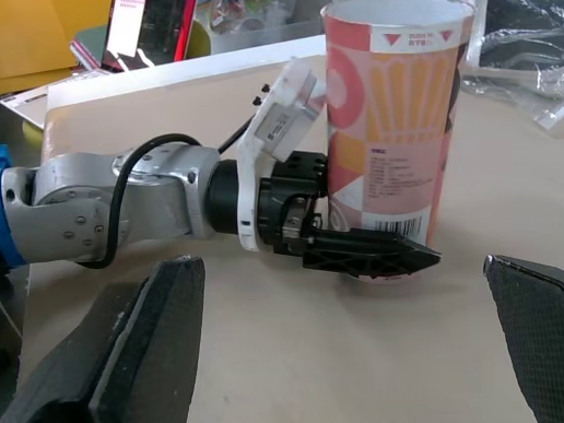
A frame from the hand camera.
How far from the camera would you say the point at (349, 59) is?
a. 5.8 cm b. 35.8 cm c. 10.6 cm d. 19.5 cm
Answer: d.
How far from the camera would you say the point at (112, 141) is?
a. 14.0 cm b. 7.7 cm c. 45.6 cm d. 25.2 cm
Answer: c.
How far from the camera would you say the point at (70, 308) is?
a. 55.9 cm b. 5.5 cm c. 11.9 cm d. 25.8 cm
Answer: d.
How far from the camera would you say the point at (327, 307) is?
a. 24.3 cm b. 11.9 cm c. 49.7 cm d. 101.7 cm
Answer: a.
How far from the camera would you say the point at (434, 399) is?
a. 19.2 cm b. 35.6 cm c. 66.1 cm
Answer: a.
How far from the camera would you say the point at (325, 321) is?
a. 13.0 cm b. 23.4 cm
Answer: b.
